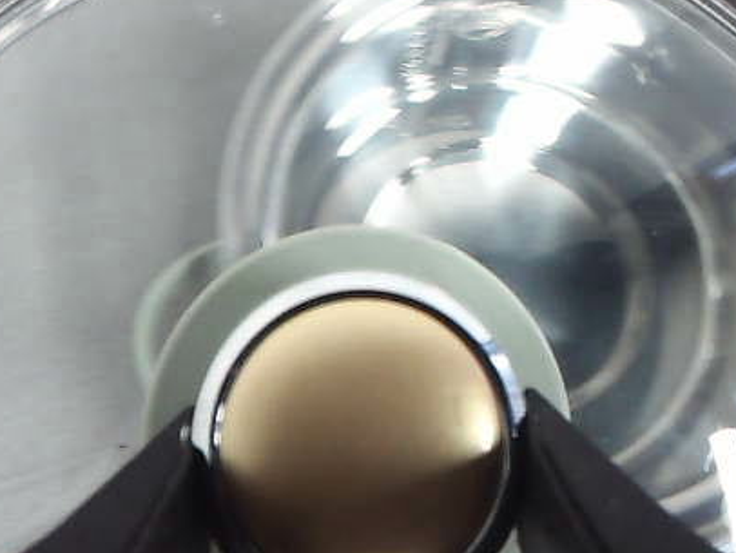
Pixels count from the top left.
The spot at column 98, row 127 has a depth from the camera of 17.6 inches.
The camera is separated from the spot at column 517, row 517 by 4.3 inches.
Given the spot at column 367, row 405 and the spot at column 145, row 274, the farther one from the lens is the spot at column 145, row 274.
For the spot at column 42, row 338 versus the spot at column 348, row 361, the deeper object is the spot at column 42, row 338.
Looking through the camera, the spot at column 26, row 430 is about 16.0 inches away.
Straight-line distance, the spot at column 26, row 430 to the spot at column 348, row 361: 13.5 inches.
